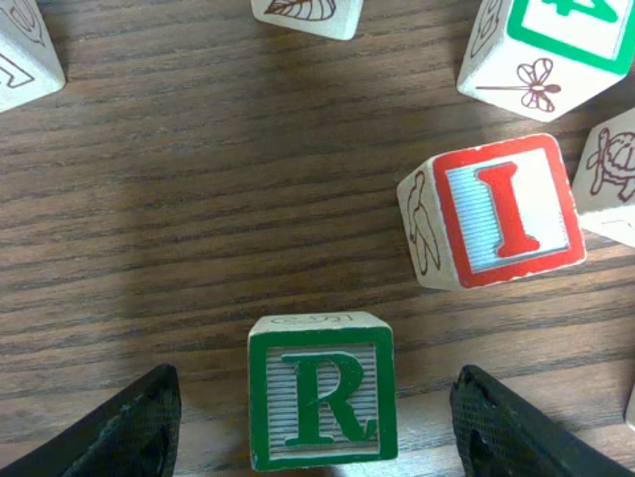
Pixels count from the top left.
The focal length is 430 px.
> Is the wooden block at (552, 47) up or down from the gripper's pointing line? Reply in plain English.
In the gripper's own frame, the vertical direction toward the wooden block at (552, 47) is up.
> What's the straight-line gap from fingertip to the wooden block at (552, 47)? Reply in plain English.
The distance separating the wooden block at (552, 47) from the fingertips is 9.4 centimeters.
